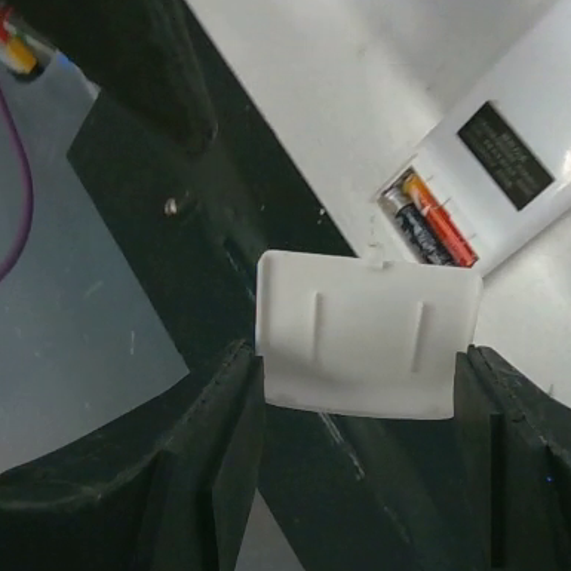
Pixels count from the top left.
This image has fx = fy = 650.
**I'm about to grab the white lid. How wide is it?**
about 1.8 in

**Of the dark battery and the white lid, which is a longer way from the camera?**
the dark battery

